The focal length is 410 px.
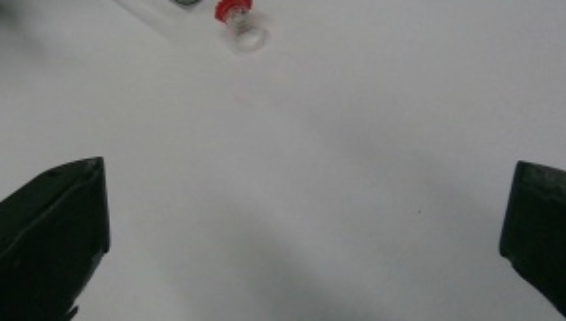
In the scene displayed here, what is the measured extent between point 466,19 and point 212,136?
0.142 m

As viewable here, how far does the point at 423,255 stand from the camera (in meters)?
0.152

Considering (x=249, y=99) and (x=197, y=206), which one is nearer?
(x=197, y=206)

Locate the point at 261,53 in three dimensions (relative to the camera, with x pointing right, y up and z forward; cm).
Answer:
(-1.2, 6.0, 22.8)

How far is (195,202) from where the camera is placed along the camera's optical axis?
18.4cm

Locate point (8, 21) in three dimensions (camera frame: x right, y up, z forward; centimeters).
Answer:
(-21.9, 11.0, 30.7)

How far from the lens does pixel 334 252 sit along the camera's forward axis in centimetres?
15.9

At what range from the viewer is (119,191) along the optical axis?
195 mm

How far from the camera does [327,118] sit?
7.64 inches

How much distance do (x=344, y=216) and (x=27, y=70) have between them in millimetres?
237

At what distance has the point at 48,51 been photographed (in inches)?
10.76

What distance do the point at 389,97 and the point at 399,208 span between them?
0.057m

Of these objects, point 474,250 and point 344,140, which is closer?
point 474,250

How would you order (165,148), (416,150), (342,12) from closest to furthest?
(416,150), (165,148), (342,12)

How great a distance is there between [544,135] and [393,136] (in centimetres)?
5.8

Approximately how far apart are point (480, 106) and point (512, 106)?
0.012 m

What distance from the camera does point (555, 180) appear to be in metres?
0.079

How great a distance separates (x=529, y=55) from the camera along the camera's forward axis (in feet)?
0.622

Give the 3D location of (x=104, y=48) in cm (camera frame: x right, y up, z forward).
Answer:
(-11.8, 7.4, 26.1)

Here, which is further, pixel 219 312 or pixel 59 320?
pixel 219 312

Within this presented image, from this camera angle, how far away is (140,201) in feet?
0.624

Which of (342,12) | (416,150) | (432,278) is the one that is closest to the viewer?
(432,278)

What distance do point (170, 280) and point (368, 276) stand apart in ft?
0.257
